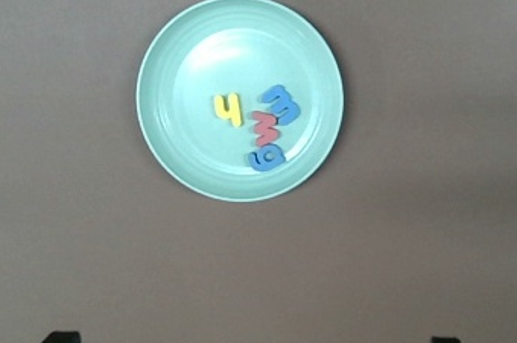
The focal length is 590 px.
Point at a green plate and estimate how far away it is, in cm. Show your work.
Location: (183, 147)
Opposite edges: (136, 99), (342, 99)
Size in pixels = 342 - 136 = 206 px
Physical size: about 20.0 cm
Depth = focal length * physical size / size in pixels = 590 * 20.0 / 206 = 57.3 cm
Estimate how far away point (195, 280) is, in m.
0.626
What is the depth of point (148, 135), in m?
0.572
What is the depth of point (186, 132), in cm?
59.3
